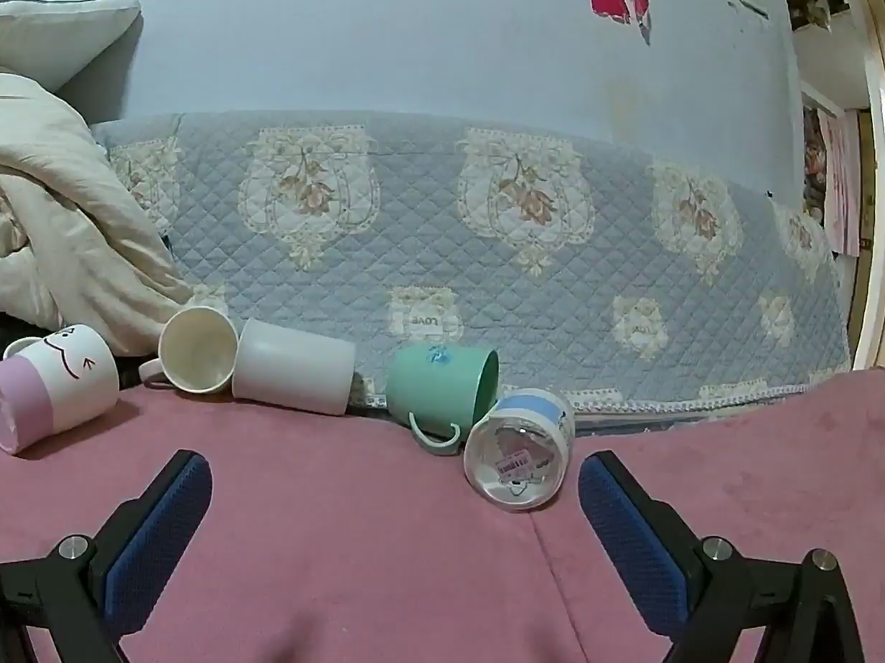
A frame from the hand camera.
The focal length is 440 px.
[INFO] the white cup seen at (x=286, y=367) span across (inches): 2.8
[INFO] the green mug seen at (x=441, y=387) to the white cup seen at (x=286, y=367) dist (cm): 14.1
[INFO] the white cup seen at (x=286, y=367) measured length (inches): 4.3
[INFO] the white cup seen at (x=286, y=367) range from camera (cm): 39.4
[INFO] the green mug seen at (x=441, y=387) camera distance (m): 0.381
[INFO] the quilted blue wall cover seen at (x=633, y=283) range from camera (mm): 538
